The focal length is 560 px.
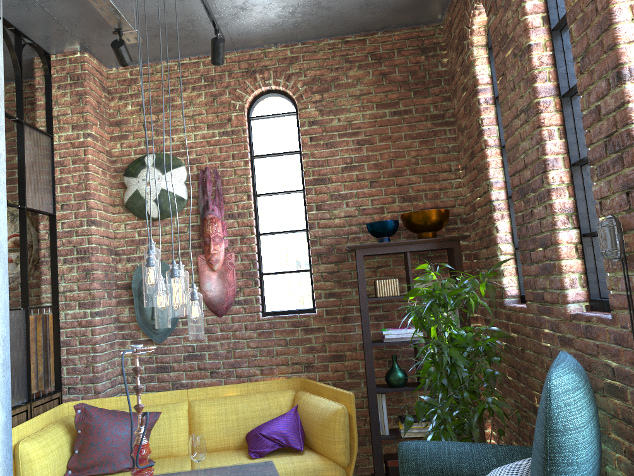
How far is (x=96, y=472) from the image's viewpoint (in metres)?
3.26

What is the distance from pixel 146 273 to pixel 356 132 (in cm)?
224

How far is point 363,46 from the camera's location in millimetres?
4291

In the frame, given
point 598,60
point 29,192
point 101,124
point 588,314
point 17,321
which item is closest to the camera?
point 598,60

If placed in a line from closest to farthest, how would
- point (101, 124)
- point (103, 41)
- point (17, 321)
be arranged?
point (17, 321)
point (103, 41)
point (101, 124)

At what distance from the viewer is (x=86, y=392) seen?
380 centimetres

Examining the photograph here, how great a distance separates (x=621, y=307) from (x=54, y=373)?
3.49 meters

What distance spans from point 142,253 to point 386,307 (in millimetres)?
1904

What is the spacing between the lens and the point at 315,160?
167 inches

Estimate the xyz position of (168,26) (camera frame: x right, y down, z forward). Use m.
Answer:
(-1.06, -1.50, 3.83)

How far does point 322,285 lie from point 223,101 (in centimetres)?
163

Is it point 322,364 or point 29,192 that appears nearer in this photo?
point 29,192

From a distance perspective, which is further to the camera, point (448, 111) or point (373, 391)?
point (448, 111)

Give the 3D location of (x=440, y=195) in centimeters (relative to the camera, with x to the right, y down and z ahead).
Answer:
(90, -31, 417)

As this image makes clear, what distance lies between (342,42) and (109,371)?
3.04 m

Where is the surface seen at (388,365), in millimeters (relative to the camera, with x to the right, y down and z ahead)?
(510, 913, 4096)

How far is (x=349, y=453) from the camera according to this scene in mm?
3385

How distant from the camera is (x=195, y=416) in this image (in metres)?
3.74

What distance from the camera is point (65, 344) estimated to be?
151 inches

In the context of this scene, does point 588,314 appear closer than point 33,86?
Yes

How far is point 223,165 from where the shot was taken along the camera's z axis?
4.26m

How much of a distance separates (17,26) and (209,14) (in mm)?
1350

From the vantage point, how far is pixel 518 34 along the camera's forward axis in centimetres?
271
